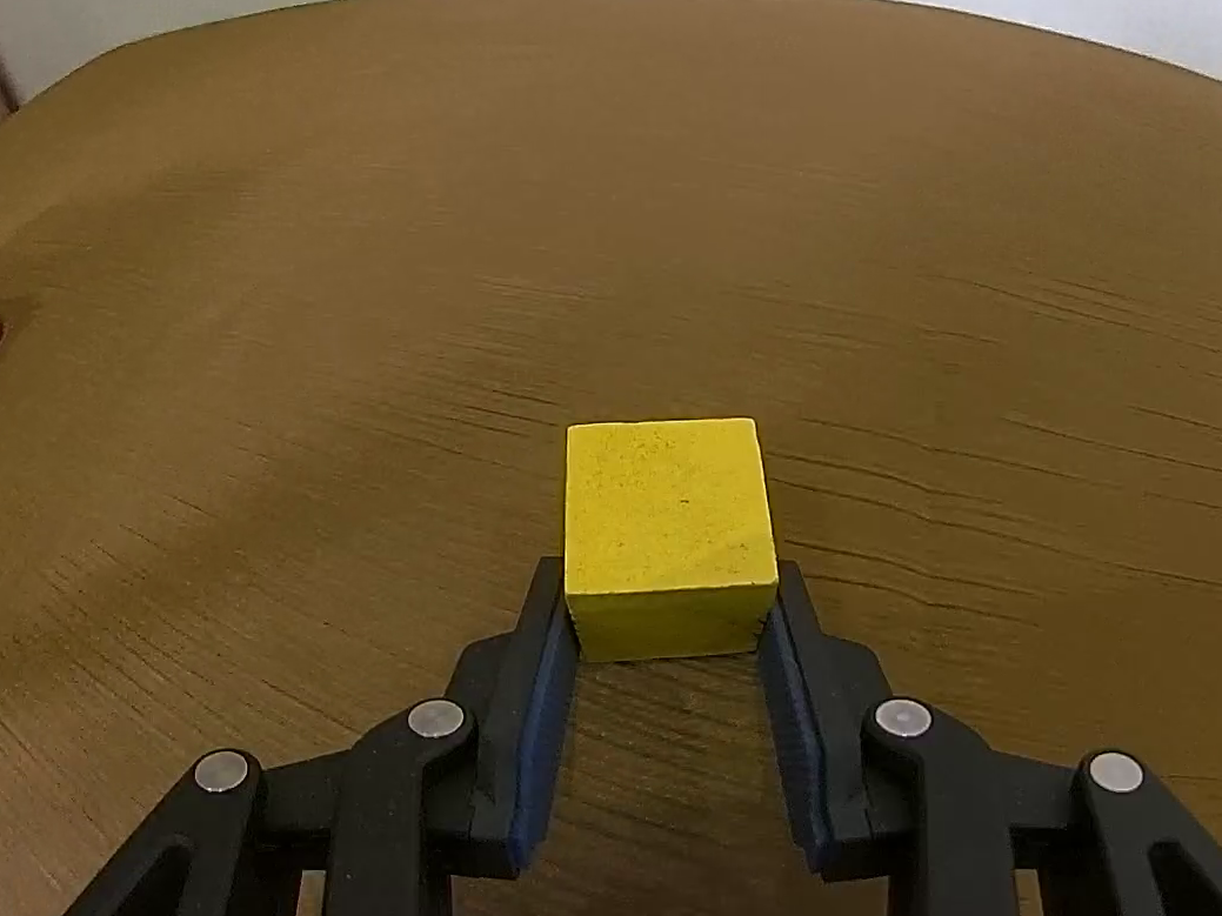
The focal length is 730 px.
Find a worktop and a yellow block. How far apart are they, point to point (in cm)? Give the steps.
Worktop: pixel (1026, 305), depth ≈ 20.1 cm
Yellow block: pixel (669, 540), depth ≈ 10.8 cm
Gap across the image ≈ 12.3 cm
Depth gap = 20.1 - 10.8 = 9.3 cm
Total distance = √(gap across the image² + depth gap²) = √(12.3² + 9.3²) = 15.4 cm
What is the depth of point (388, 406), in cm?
19.3
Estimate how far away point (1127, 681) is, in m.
0.128
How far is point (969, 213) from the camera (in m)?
0.230
